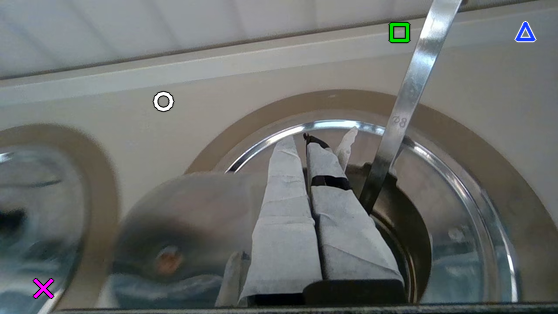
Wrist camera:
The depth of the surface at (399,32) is 29.7 cm.
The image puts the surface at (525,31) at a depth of 29.2 cm.
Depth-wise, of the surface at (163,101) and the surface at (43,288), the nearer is the surface at (43,288).
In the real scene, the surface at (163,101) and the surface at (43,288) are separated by 21.3 cm, point to point.
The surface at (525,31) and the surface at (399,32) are 13.1 cm apart.
